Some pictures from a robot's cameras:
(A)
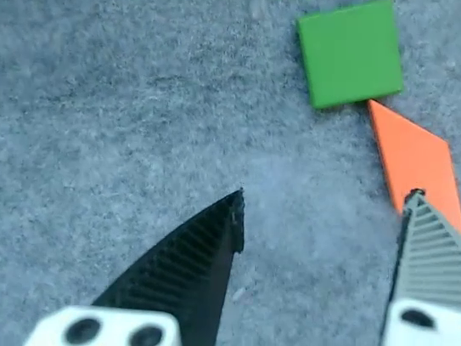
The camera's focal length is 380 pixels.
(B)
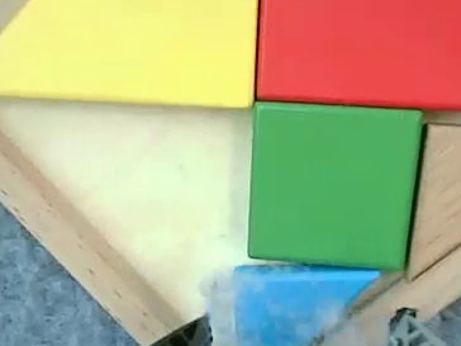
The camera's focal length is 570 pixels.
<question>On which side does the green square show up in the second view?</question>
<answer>right</answer>
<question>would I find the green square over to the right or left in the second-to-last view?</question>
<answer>right</answer>
